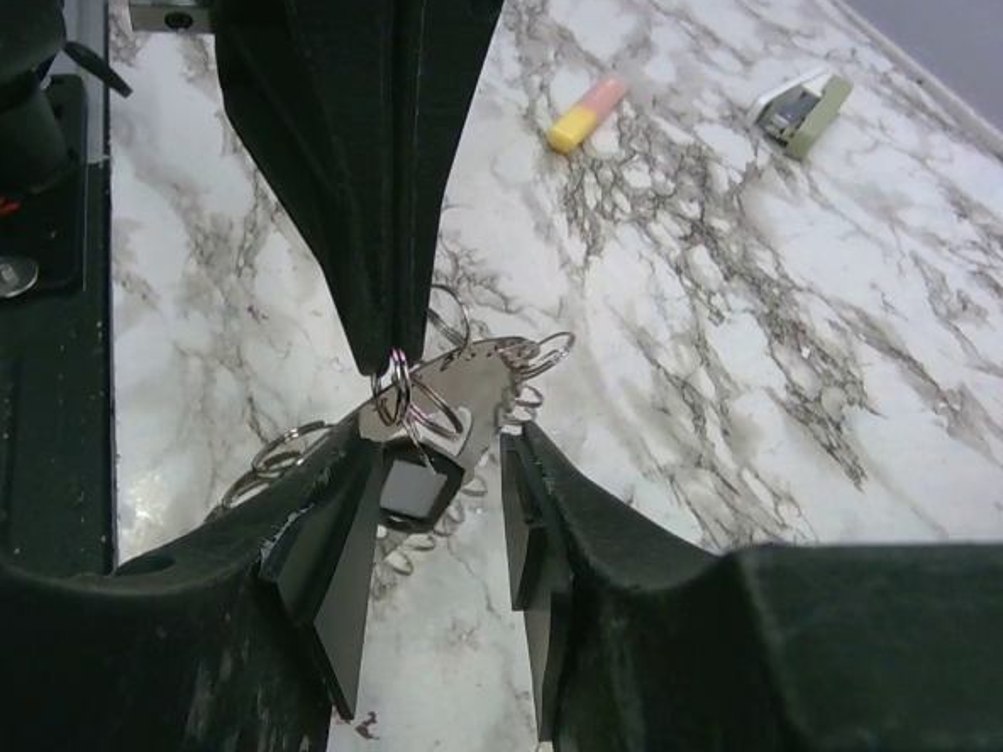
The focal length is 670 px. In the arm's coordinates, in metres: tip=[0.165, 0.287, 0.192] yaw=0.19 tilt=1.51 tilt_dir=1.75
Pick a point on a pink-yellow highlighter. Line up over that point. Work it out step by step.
Pink-yellow highlighter: at (598, 104)
Where the gripper would land: (436, 451)
Error right in the image ≈ 0.133 m
Error up in the image ≈ 0.384 m
Image right, in the arm's axes = (cos(yaw), sin(yaw)) = (cos(0.19), sin(0.19)) = (0.982, 0.189)
Image up, in the arm's axes = (-sin(yaw), cos(yaw)) = (-0.189, 0.982)
Move = error right · image right + error up · image up = 0.133 · (0.982, 0.189) + 0.384 · (-0.189, 0.982) = (0.058, 0.402) m
Target = tip + move = (0.165, 0.287) + (0.058, 0.402) = (0.223, 0.689) m
Length of the move = √(0.058² + 0.402²) = 0.406 m
Lined up already (within 0.02 m)? 0.406 ≥ 0.02, so no
